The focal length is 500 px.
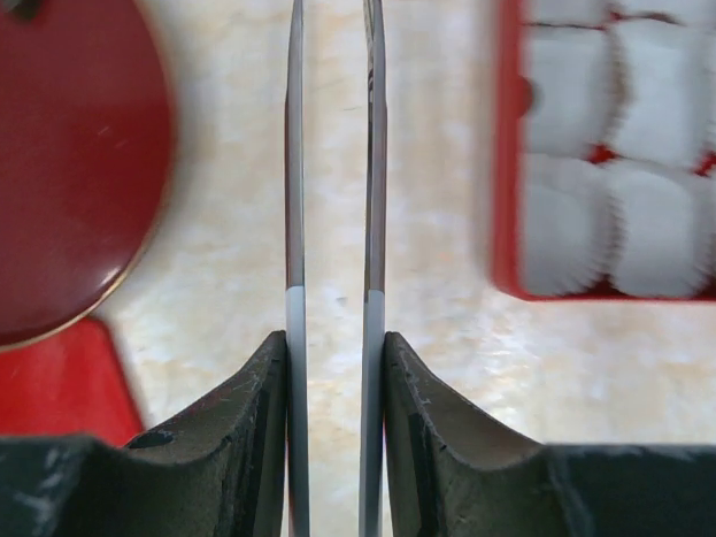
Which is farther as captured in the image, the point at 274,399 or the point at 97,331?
the point at 97,331

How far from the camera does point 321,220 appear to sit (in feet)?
1.103

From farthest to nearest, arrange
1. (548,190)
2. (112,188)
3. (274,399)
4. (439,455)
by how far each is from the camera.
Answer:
(112,188)
(548,190)
(274,399)
(439,455)

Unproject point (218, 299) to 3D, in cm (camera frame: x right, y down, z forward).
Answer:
(-9.6, 2.2, 34.3)

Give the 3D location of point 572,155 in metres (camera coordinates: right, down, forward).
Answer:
(0.138, -0.072, 0.320)

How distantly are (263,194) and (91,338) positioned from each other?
15.6 centimetres

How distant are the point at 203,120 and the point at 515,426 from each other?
0.295 metres

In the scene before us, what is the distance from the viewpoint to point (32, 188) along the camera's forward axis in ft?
1.137

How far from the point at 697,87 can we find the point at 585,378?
0.197 metres

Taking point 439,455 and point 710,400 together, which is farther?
point 710,400

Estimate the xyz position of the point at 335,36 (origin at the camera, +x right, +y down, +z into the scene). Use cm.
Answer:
(-1.6, -15.5, 33.2)

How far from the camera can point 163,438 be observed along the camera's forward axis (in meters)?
0.072

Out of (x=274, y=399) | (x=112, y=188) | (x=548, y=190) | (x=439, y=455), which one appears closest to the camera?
(x=439, y=455)

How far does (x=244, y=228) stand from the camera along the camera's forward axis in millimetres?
340

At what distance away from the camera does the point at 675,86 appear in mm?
314

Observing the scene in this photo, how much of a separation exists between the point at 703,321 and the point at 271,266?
0.287 metres

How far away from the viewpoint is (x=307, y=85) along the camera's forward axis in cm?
33.4

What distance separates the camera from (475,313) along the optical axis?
0.331 metres

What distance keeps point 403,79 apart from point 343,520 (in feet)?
0.991

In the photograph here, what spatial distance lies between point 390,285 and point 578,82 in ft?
0.586

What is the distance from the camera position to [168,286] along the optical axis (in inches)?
13.57

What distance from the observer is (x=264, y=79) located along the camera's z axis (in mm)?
336
